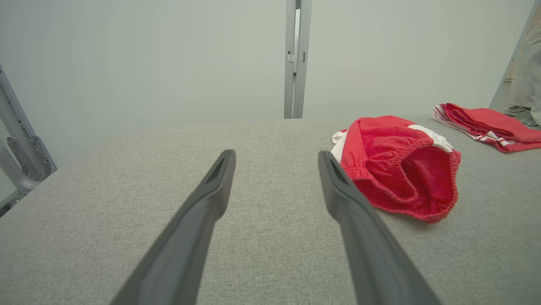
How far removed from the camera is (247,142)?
399 millimetres

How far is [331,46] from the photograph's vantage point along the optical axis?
742mm

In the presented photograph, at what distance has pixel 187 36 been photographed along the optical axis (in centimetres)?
68.0

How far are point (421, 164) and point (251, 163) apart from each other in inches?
9.03

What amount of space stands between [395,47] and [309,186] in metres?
0.77

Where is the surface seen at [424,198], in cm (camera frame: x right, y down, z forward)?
(18.4, 6.4, 24.1)

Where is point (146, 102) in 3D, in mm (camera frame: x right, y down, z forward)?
(-466, -159, 767)

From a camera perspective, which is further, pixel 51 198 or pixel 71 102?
pixel 71 102

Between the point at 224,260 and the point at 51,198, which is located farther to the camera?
the point at 51,198

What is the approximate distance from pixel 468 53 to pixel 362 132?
2.973 ft

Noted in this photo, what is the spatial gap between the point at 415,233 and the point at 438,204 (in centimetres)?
4.2

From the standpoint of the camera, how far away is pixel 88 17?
0.62 meters

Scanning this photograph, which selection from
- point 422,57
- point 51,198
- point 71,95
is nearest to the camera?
point 51,198

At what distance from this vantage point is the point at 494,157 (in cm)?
36.2

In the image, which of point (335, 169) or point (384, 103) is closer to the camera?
point (335, 169)

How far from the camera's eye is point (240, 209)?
257mm

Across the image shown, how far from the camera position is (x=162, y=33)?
26.26 inches

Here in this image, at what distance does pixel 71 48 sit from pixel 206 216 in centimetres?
93.1

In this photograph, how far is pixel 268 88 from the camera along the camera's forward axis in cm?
79.7

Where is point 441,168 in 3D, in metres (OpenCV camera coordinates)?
(0.190, 0.027, 0.224)

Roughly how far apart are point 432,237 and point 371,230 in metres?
0.24

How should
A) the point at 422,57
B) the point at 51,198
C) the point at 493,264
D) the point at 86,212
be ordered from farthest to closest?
the point at 422,57 → the point at 51,198 → the point at 86,212 → the point at 493,264

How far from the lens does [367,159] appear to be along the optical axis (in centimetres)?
26.9
